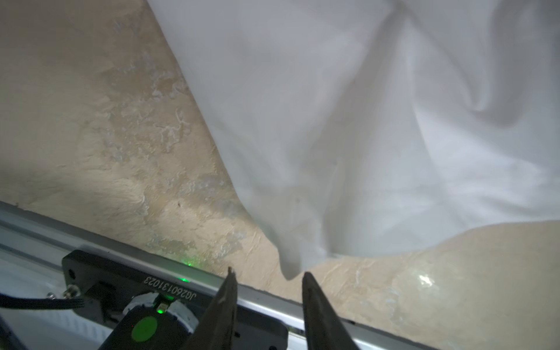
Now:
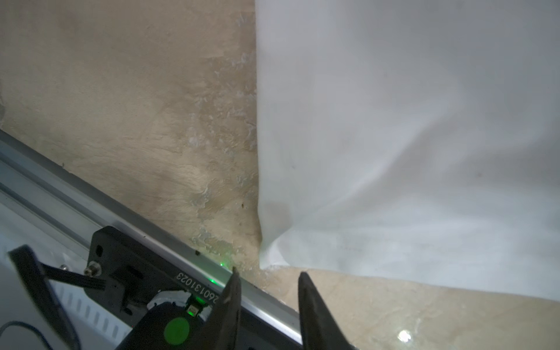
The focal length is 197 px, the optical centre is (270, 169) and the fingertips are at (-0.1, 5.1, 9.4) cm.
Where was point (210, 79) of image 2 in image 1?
[111, 92]
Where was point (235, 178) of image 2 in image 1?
[164, 181]
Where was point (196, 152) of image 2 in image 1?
[123, 165]
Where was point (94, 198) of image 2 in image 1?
[57, 228]
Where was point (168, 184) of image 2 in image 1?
[110, 200]
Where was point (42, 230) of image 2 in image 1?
[24, 267]
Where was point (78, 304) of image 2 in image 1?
[75, 323]
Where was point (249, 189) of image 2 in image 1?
[179, 188]
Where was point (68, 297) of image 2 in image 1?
[65, 319]
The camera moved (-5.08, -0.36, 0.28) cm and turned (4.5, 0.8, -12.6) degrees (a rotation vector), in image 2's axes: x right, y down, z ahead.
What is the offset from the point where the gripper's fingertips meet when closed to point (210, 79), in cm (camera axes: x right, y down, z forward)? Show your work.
Same point in image 1: (111, 92)
Lens distortion: small
Corrected for the turn = (111, 92) rotated by (-4.5, -0.8, 12.6) degrees = (130, 77)
Parallax in x = 130 - 210 = -80 px
Pixels from centre = 130 - 270 = -140 px
Depth = (focal length * move right - pixels from centre * move ahead) / parallax = (197 * (-5.08) - (-140) * 0.28) / (-80) = (-1000.76 - (-39.2)) / (-80) = -961.56 / (-80) = 12.0 cm
Right of the camera: about -3.7 cm
Down from the camera: about -5.1 cm
Offset = (right, down, depth) - fingertips = (-3.7, -5.1, 12.0) - (-0.1, 5.1, 9.4) = (-3.6, -10.2, 2.6) cm
Is that point where the fingertips would close? no
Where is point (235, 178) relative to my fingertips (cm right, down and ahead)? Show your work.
Same point in image 1: (164, 181)
Lens distortion: small
Corrected for the turn = (164, 181) rotated by (-4.5, -0.8, 12.6) degrees = (158, 173)
Parallax in x = 158 - 235 = -77 px
Pixels from centre = 158 - 270 = -112 px
Depth = (focal length * move right - pixels from centre * move ahead) / parallax = (197 * (-5.08) - (-112) * 0.28) / (-77) = (-1000.76 - (-31.36)) / (-77) = -969.4 / (-77) = 12.6 cm
Right of the camera = (x - centre x) * depth / focal length = (235 - 270) * 12.6 / 197 = -2.2 cm
Down from the camera = (y - centre y) * depth / focal length = (178 - 169) * 12.6 / 197 = 0.6 cm
Offset = (right, down, depth) - fingertips = (-2.2, 0.6, 12.6) - (-0.1, 5.1, 9.4) = (-2.1, -4.5, 3.2) cm
Is that point where the fingertips would close? no
